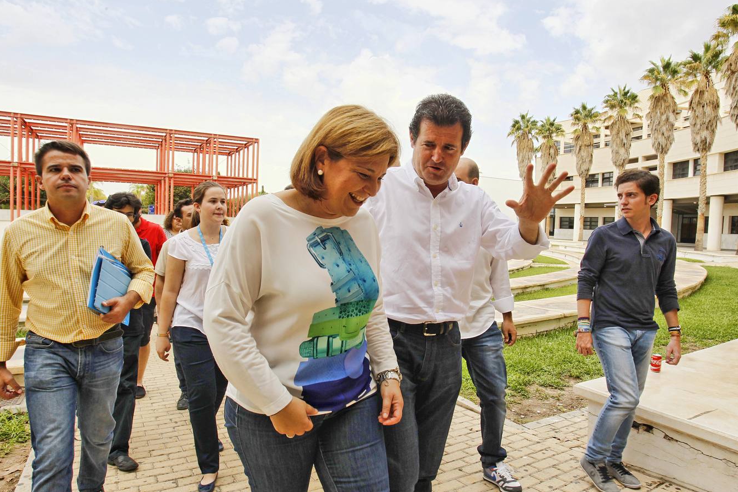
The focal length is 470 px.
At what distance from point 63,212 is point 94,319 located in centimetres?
65

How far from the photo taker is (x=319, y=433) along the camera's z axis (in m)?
1.79

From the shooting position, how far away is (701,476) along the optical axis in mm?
3272

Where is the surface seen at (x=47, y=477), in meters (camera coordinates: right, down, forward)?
(-1.63, 1.17, 2.37)

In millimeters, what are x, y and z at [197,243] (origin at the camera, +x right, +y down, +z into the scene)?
(-1404, -21, 3839)

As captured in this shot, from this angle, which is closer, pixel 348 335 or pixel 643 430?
pixel 348 335

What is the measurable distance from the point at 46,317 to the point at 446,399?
7.36ft

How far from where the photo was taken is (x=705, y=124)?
89.9 ft

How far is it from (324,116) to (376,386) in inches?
44.0

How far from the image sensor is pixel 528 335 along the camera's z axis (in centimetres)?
785

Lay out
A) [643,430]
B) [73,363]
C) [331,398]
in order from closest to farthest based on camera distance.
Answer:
[331,398]
[73,363]
[643,430]

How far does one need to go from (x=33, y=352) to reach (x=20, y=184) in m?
18.3

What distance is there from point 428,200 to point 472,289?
133 centimetres

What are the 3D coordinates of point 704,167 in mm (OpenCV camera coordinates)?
(20161, -4698, 28208)

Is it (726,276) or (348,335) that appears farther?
(726,276)

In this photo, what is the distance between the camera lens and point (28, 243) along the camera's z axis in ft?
8.59

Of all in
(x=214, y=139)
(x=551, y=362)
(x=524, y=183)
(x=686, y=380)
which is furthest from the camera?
(x=214, y=139)

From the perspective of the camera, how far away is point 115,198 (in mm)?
4792

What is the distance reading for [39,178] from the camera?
2.80 metres

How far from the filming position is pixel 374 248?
199 centimetres

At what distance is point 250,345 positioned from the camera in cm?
156

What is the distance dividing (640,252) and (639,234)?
0.14 meters
